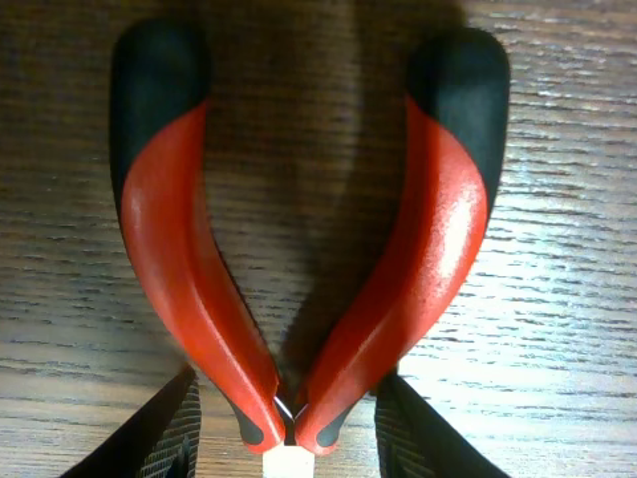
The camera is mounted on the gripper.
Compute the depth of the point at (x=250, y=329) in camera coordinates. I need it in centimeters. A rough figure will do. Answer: 8 centimetres
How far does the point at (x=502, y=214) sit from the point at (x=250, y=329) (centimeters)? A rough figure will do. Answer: 5 centimetres
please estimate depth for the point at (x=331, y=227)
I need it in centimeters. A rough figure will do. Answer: 7 centimetres
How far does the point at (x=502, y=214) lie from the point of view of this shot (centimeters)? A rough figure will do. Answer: 7 centimetres
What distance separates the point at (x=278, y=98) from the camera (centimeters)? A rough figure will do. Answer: 6 centimetres
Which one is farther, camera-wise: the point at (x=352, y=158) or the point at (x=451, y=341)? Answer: The point at (x=451, y=341)
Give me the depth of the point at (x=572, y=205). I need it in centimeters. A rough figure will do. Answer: 7 centimetres
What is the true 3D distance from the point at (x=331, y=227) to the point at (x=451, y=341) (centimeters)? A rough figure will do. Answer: 4 centimetres
